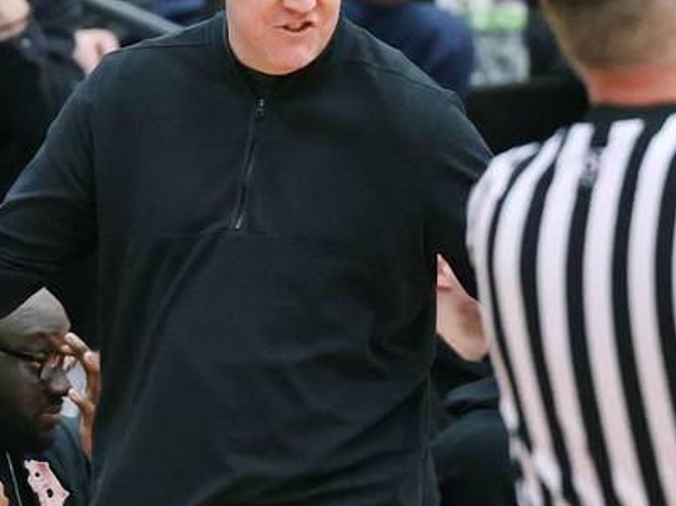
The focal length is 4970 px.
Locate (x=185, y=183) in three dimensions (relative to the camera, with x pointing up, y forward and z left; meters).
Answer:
(0.10, 6.87, 0.21)

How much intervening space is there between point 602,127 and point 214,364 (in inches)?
58.6

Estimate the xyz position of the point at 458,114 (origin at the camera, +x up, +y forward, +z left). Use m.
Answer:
(0.20, 7.02, -0.17)

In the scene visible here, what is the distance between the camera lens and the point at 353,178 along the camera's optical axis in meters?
6.87

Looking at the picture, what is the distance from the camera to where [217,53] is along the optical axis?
706cm

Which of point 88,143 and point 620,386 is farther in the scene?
point 88,143

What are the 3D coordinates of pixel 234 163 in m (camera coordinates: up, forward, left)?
(0.12, 6.87, 0.14)

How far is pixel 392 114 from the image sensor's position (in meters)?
6.94

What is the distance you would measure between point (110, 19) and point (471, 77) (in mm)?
1614

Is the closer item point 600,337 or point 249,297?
point 600,337

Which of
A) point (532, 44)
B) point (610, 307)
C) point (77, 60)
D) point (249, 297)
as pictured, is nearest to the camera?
point (610, 307)

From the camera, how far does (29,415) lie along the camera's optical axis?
30.5 ft

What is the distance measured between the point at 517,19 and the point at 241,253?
935 centimetres

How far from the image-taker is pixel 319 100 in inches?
273

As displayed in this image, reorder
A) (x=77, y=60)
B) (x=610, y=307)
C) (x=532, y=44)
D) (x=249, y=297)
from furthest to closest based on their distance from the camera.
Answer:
(x=532, y=44) → (x=77, y=60) → (x=249, y=297) → (x=610, y=307)

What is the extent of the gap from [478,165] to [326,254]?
30 centimetres

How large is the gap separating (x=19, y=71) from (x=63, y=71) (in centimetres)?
35

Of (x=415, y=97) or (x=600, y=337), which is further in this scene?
(x=415, y=97)

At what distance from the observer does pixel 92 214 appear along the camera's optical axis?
717 cm

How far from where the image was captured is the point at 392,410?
6858 mm

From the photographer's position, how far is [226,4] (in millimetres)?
7166

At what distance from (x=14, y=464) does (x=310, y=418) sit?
111 inches

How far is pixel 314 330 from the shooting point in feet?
22.1
